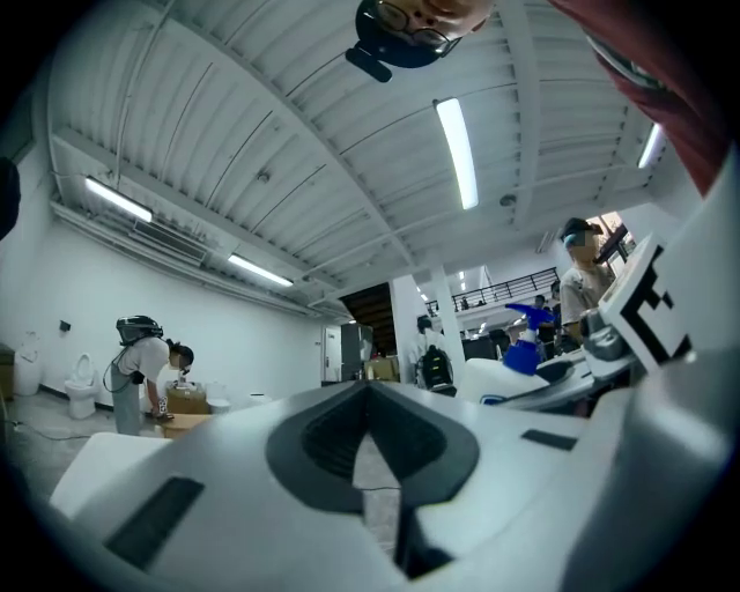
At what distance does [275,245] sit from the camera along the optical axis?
89.29 inches

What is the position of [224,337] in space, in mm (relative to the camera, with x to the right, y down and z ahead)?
(-2706, 789, 2610)

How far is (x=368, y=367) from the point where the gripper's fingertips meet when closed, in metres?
2.92

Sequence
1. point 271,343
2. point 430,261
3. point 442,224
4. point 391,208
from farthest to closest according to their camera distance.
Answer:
point 271,343, point 430,261, point 442,224, point 391,208

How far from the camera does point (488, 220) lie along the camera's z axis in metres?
2.23

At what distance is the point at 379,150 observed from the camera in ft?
4.38

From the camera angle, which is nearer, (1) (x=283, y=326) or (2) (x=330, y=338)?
(1) (x=283, y=326)

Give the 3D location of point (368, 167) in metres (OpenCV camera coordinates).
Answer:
(-0.015, -1.274, 1.480)

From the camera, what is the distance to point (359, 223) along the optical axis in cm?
215.0

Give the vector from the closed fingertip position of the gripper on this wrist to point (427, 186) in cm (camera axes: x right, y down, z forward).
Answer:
(64.8, -129.4, 161.4)

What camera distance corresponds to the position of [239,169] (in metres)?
1.22

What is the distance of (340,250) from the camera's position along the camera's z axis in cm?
259.4

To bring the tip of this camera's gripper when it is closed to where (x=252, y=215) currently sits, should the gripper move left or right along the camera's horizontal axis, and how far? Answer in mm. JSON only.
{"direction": "left", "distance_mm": 1422}

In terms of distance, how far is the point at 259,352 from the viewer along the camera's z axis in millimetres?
3136

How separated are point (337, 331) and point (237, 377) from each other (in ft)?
9.12

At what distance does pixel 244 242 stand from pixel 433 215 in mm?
2504

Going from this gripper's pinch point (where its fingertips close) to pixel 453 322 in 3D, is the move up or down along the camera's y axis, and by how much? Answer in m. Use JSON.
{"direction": "down", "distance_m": 0.344}

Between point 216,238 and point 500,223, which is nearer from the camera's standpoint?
point 216,238

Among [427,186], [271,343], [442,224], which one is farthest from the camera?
[271,343]

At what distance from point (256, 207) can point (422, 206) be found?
2016 millimetres

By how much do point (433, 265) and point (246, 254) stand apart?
2894 mm

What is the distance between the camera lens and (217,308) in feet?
8.65

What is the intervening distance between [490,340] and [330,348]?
373.7cm

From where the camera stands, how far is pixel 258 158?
1.19m

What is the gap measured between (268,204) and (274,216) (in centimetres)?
19.1

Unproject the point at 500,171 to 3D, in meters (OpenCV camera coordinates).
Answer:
(1.546, -1.467, 1.488)

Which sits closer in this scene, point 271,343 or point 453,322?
point 453,322
